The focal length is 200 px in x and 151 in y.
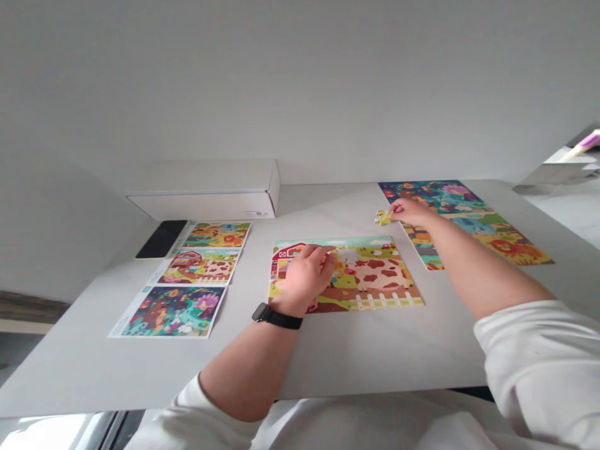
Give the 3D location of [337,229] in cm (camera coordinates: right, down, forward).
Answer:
(10.8, 1.6, 55.9)

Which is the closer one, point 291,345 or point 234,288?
point 291,345

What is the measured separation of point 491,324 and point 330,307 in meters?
0.251

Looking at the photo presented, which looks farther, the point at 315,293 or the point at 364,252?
the point at 364,252

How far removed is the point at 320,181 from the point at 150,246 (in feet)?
1.910

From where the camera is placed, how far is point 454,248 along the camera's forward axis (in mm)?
329

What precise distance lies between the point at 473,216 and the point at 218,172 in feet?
2.750

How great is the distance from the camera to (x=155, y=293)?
45.2 centimetres

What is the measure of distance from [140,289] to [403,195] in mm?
807

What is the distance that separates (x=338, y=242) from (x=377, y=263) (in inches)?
4.79

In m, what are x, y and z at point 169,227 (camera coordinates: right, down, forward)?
(-0.369, 0.011, 0.603)

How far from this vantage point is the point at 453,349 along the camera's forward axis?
312 millimetres

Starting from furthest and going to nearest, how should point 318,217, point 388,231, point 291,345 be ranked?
1. point 318,217
2. point 388,231
3. point 291,345

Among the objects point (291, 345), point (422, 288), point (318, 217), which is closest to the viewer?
point (291, 345)

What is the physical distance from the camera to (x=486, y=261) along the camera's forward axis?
285mm

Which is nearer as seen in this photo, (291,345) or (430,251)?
(291,345)

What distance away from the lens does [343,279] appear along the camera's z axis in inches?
17.02

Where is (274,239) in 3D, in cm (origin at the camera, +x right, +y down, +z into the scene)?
(-6.5, 5.4, 54.2)

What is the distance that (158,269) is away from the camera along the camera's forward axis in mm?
500

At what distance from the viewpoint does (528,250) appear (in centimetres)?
46.2

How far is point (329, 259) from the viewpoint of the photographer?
38.8 centimetres

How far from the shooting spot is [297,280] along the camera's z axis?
1.192 feet

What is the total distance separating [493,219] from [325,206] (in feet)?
1.700
